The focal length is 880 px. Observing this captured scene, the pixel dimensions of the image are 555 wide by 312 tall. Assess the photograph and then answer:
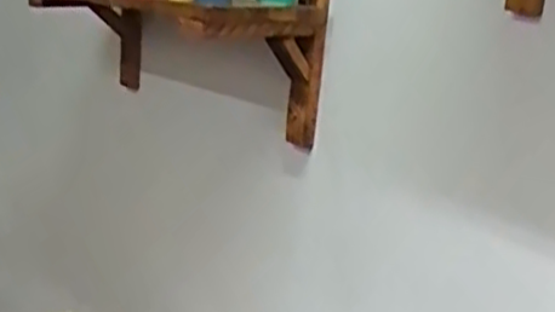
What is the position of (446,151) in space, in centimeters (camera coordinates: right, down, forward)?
(22.9, -0.6, 121.0)

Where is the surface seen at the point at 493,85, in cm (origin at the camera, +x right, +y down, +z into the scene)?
(26.5, -8.7, 110.0)

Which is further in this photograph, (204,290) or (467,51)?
(204,290)

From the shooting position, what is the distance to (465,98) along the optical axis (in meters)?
1.151

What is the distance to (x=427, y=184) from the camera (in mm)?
1236

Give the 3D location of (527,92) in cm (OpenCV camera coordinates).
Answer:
(29.0, -7.4, 104.3)

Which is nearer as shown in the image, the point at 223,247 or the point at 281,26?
the point at 281,26

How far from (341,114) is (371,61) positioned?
0.094m

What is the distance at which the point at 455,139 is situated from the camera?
3.913 feet

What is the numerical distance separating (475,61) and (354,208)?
373 millimetres

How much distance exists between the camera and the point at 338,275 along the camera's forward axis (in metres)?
1.486

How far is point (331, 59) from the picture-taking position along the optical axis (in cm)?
134.6

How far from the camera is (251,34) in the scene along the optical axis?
50.09 inches

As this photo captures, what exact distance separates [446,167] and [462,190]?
0.088 meters

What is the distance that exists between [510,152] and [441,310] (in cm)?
22.0

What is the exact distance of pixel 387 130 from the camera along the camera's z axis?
1353mm

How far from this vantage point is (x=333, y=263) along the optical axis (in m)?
1.470

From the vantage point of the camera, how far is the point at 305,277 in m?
1.541

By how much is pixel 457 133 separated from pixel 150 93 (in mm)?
882

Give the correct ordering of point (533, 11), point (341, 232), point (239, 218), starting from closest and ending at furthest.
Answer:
1. point (533, 11)
2. point (341, 232)
3. point (239, 218)

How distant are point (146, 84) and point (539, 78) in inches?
41.45

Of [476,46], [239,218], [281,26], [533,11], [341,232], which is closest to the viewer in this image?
[533,11]

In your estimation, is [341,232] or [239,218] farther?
[239,218]
